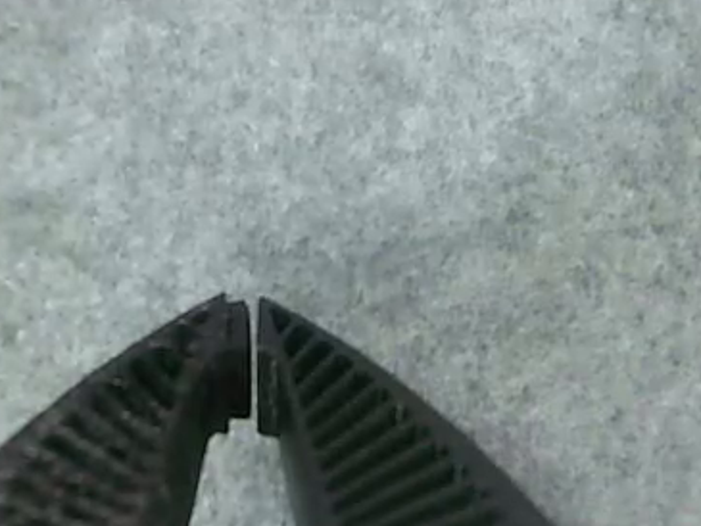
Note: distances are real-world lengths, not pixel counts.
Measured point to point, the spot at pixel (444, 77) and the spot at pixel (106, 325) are 7 cm apart.
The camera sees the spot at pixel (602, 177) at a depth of 14 cm.
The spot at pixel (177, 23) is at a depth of 13 cm.
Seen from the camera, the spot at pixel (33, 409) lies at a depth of 13 cm.
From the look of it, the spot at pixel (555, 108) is 14 cm from the camera.
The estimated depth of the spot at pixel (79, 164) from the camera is 13 cm.
